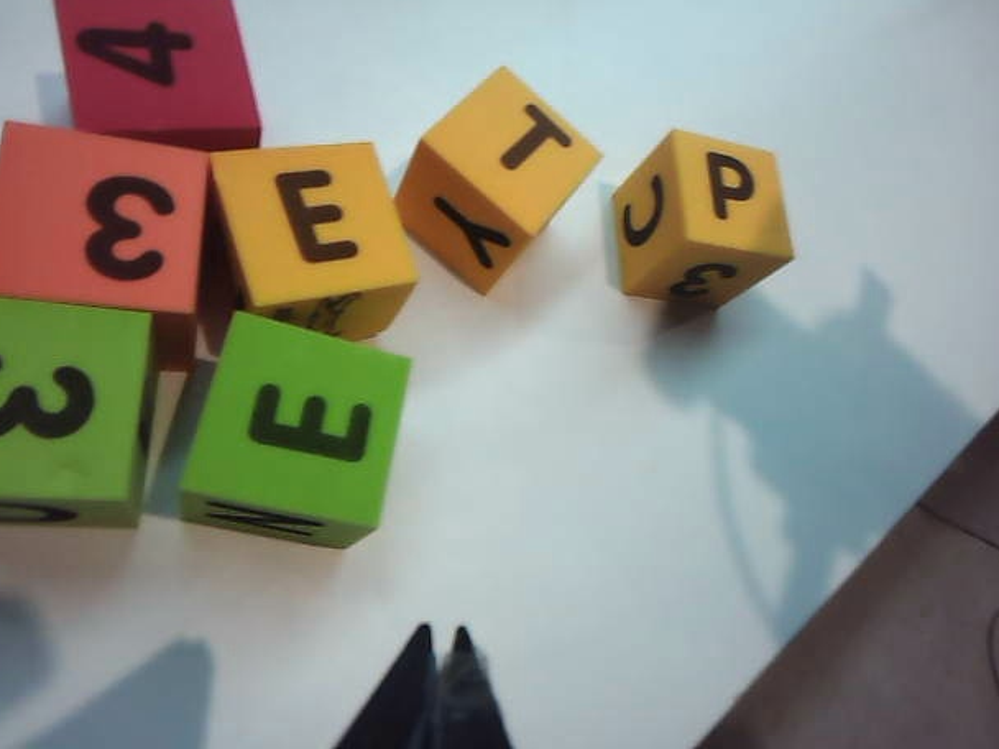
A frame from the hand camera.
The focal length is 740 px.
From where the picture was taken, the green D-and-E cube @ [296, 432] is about 200 mm away.
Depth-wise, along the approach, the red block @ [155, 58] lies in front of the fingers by 170 mm.
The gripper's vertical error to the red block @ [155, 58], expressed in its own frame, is 49 mm up.
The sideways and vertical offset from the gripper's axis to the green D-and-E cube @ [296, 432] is 50 mm left and 35 mm down.
